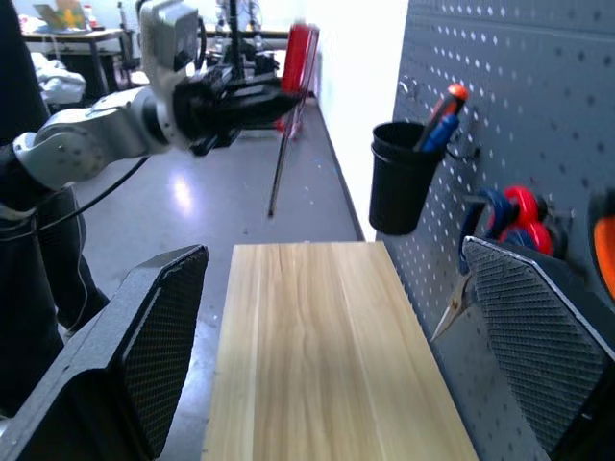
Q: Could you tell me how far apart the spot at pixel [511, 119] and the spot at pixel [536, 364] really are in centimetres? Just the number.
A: 31
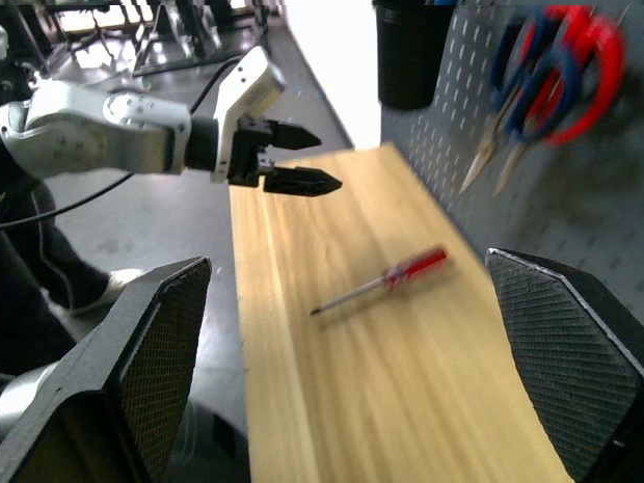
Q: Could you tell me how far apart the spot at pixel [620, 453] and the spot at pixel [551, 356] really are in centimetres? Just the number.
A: 2
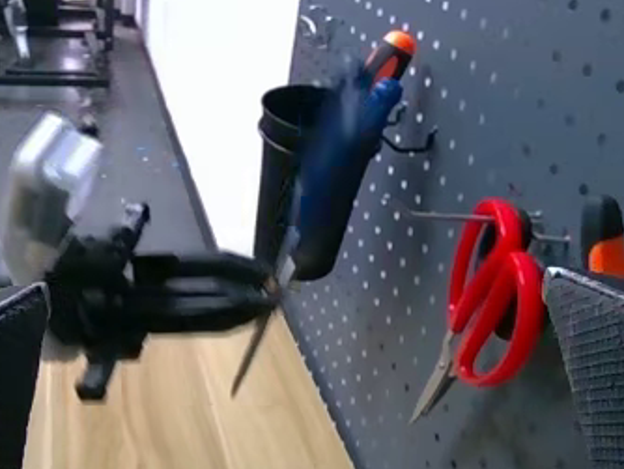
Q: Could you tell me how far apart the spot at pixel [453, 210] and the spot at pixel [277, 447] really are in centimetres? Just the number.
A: 25
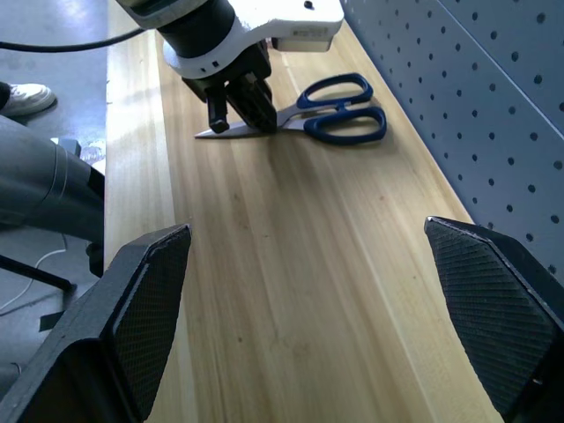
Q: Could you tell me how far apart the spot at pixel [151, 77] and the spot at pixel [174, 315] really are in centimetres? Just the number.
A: 34
